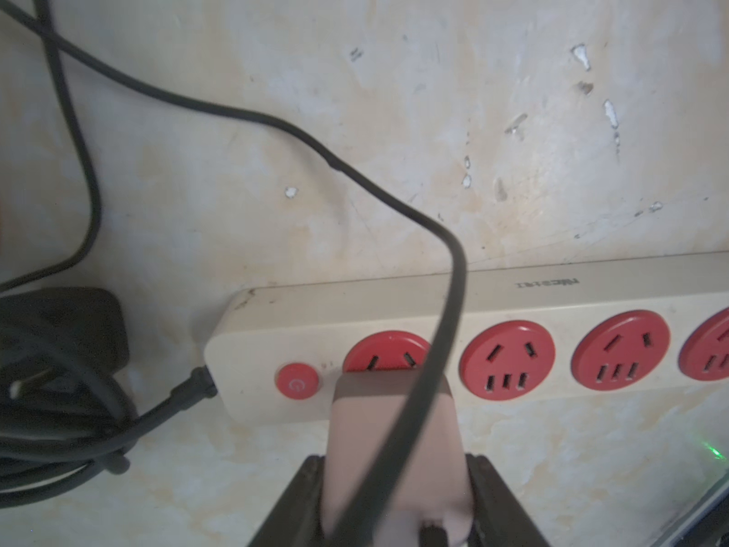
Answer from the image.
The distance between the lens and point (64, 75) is 9.3cm.
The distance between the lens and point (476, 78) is 9.4cm.
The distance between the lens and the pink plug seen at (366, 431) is 8.8cm.
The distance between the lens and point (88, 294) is 11.9cm.
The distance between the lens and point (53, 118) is 9.7cm.
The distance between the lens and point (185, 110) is 9.7cm.
